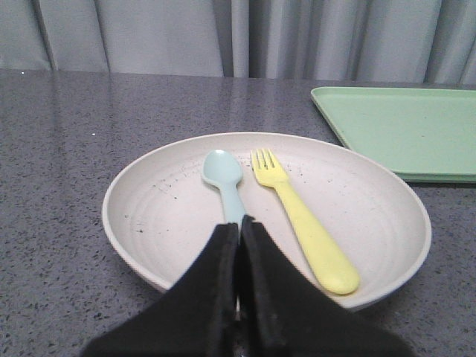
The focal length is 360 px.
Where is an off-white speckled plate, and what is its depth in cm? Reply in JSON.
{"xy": [164, 201], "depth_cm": 26.5}
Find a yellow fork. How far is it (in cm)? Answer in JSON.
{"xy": [297, 216], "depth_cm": 24.3}
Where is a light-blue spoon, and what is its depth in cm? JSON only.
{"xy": [224, 175], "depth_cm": 29.0}
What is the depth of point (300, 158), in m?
0.321
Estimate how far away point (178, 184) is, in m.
0.287
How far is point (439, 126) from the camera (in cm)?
43.2
